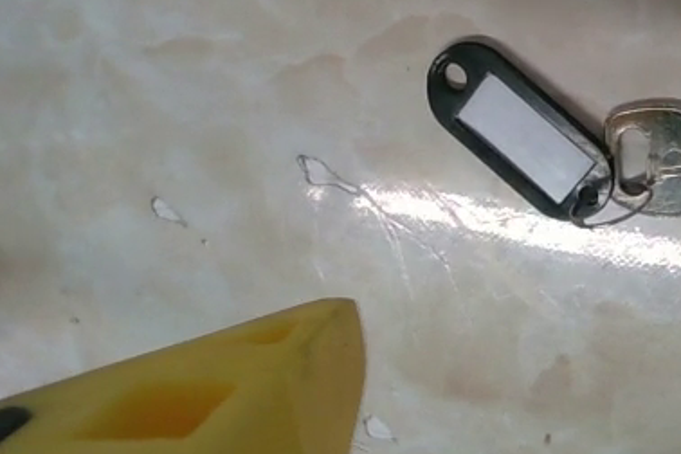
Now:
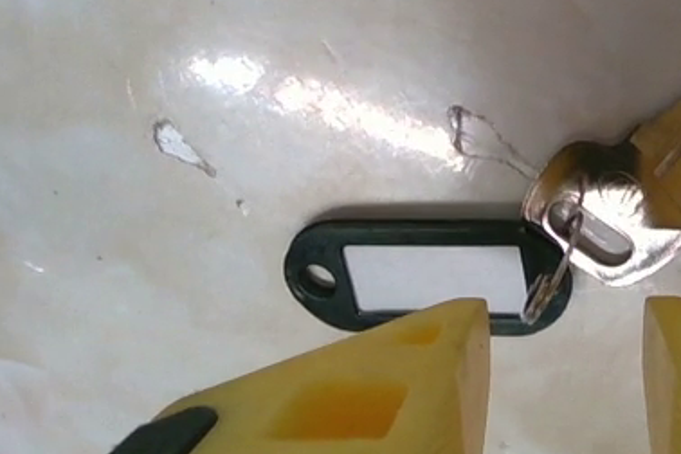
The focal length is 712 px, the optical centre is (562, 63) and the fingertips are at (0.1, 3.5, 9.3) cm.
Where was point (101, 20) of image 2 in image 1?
[114, 142]
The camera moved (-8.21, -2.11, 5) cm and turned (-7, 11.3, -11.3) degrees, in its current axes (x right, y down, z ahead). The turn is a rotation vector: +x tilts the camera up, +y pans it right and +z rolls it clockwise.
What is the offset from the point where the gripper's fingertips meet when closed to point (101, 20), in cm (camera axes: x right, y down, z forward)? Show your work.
Same point in image 1: (114, 142)
Lens distortion: small
Corrected for the turn = (114, 142) rotated by (7, -11.3, 11.3) degrees = (-113, -59)
Disparity in x = -113 − 101 = -214 px
Pixels from centre = -113 − 562 = -675 px
Depth = (focal length × move right − pixels from centre × move ahead) / disparity = (712 × (-8.21) − (-675) × 5) / (-214) = (-5845.52 − (-3375)) / (-214) = -2470.52 / (-214) = 11.5 cm
Right of the camera = (x − centre x) × depth / focal length = (101 − 562) × 11.5 / 712 = -7.4 cm
Down from the camera = (y − centre y) × depth / focal length = (20 − 63) × 11.5 / 712 = -0.7 cm
Offset = (right, down, depth) − fingertips = (-7.4, -0.7, 11.5) − (0.1, 3.5, 9.3) = (-7.5, -4.2, 2.2) cm
Between the fingers? no
